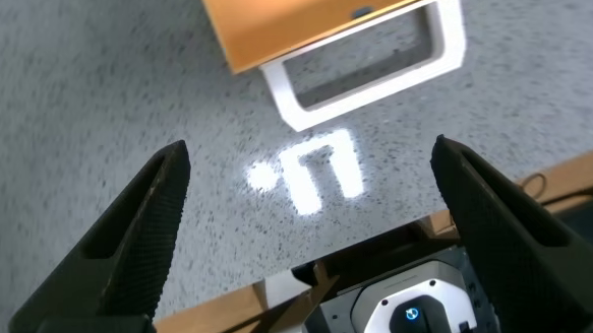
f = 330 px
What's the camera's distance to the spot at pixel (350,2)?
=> 0.237 metres
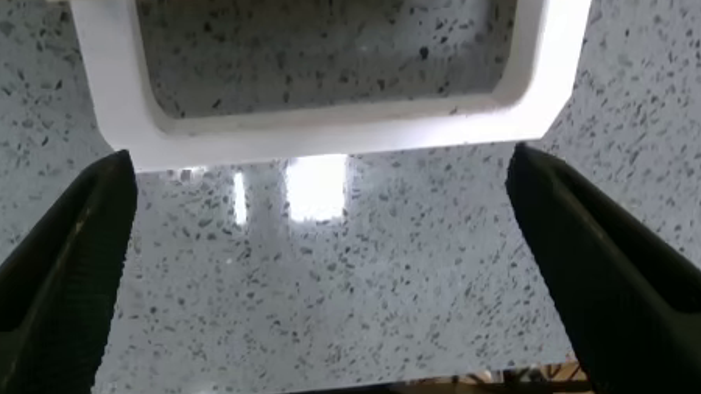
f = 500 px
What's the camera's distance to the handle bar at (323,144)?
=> 0.156 metres
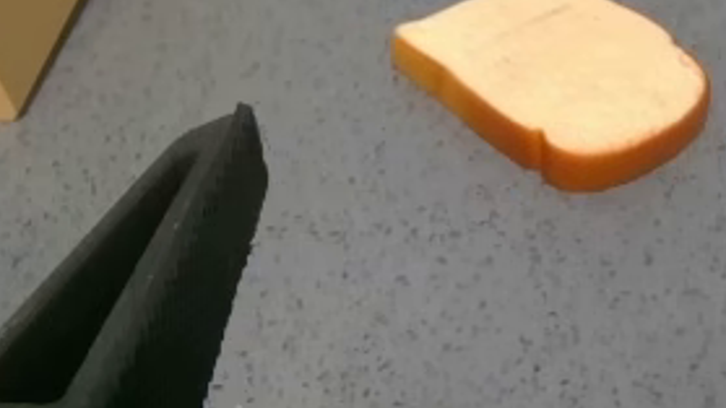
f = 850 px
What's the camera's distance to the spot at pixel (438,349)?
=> 0.300 metres
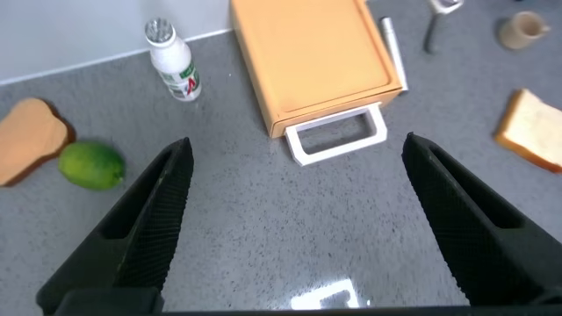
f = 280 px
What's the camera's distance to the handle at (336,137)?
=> 0.457 metres
